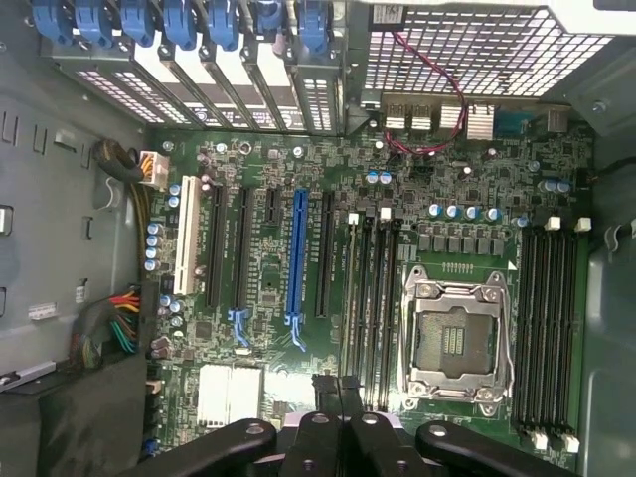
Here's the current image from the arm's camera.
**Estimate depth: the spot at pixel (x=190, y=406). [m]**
0.291 metres

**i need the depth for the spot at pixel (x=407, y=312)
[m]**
0.280 metres

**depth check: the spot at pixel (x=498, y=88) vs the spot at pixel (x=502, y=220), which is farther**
the spot at pixel (x=502, y=220)

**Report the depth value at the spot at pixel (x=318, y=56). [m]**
0.181 metres

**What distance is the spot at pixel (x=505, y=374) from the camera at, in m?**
0.274 metres

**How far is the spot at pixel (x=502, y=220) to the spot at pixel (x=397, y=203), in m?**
0.076 metres

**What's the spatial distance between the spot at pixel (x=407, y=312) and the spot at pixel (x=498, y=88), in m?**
0.157 metres

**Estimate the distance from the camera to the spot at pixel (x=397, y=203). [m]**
0.285 metres

